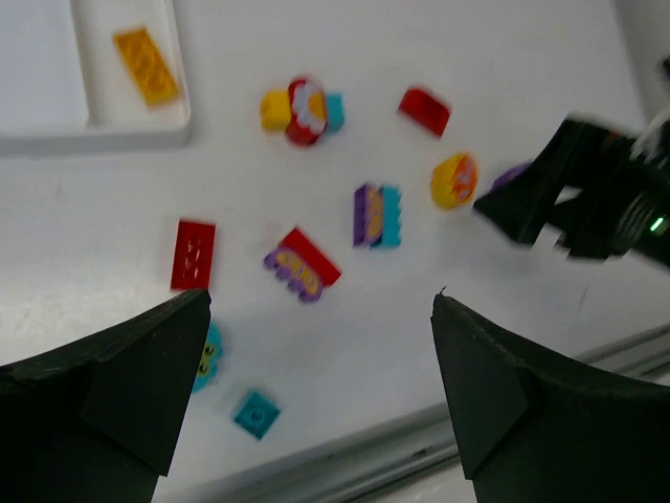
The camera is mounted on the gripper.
Forward distance along the tool axis, fingertips to the small teal brick located at (257, 414)?
4 cm.

The lego located at (140, 55) left of the gripper?
Yes.

Looking at this frame, should the TCP go left to align with the small teal brick located at (257, 414)?
Yes.

Suppose you drive the end effector forward by 50 cm. Would you still come up short of the lego located at (140, 55)?
No.

